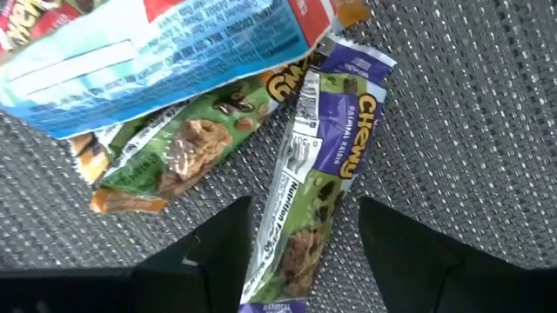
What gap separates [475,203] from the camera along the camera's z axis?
0.13m

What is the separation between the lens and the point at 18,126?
0.456 feet

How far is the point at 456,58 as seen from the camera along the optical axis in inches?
4.46

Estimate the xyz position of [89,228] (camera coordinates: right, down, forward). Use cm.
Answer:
(-10.4, 3.7, 15.1)

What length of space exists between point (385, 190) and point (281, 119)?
0.191ft

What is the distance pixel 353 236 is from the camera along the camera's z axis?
0.456 ft

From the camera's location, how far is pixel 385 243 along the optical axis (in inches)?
3.25

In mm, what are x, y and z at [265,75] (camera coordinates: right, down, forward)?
(-5, -29, 97)

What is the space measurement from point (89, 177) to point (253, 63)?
84mm

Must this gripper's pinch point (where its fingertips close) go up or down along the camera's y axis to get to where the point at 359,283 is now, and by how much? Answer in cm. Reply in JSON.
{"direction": "down", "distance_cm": 4.6}

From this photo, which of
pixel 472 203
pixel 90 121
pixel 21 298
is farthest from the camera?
pixel 472 203

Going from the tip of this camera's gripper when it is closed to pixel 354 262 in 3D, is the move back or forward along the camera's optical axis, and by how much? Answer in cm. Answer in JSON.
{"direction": "forward", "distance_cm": 3.3}

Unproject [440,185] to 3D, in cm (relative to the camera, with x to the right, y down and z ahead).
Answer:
(7.3, 1.2, 12.8)

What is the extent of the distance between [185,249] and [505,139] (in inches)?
5.28

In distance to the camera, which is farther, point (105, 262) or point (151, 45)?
point (105, 262)

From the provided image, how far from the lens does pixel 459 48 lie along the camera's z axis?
0.11 metres

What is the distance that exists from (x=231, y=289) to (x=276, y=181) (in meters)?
0.05

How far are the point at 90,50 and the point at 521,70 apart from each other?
158 millimetres

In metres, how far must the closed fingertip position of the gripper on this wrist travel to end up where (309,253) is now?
0.02

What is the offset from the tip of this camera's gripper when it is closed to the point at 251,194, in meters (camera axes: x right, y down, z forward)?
(-0.025, -0.002, 0.028)

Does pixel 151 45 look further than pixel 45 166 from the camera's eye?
No

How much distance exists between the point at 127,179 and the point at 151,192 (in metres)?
0.01

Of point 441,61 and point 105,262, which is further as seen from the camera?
point 105,262

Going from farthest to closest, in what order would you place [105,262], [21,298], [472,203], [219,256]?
[105,262]
[472,203]
[219,256]
[21,298]

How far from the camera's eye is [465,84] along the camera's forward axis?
0.12m

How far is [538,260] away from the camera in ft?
0.44

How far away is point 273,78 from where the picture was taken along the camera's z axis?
9.8cm
